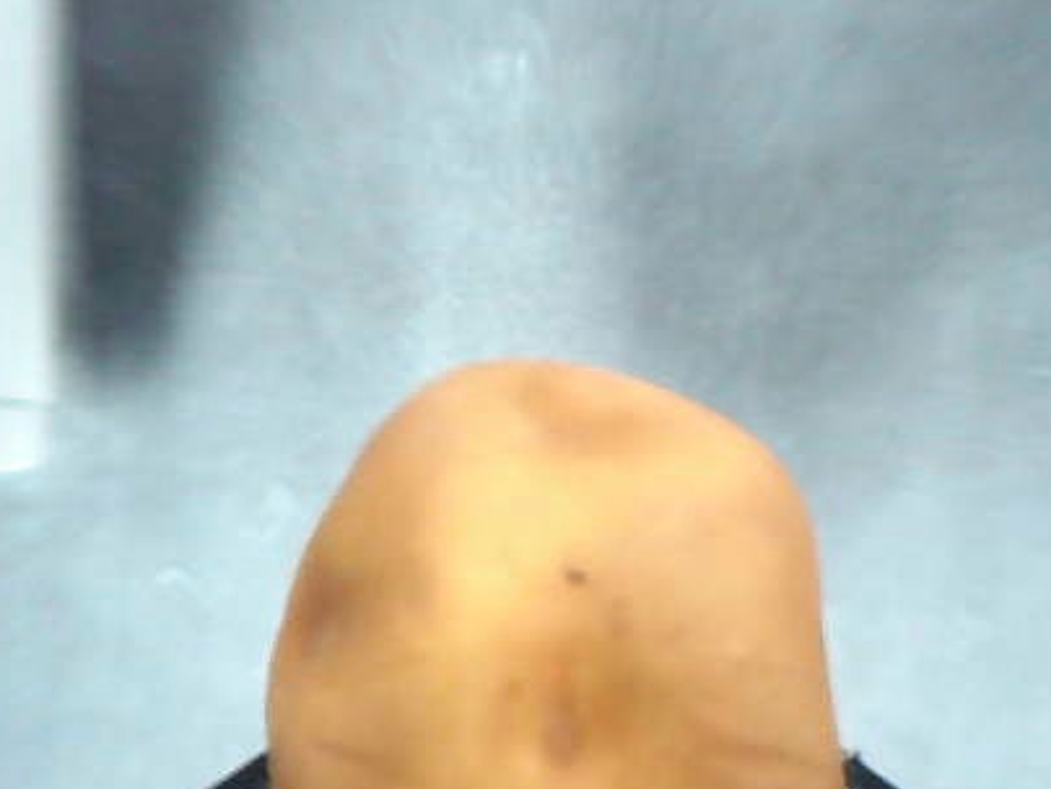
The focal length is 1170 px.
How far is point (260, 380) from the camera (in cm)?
27.0
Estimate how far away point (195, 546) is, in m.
0.28
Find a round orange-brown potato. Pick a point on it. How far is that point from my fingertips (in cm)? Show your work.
Where the fingertips would meet: pixel (569, 779), depth ~ 13.4 cm
Round orange-brown potato: pixel (559, 779), depth ~ 10.0 cm
Ahead = object depth - fingertip depth = 10.0 - 13.4 = -3.4 cm
Right of the fingertips ~ -0.1 cm
Down from the fingertips ~ -0.7 cm
Total distance = sqrt(ahead**2 + right**2 + down**2) = sqrt((-3.4)**2 + (-0.1)**2 + (-0.7)**2) = 3.5 cm
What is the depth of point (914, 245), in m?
0.25
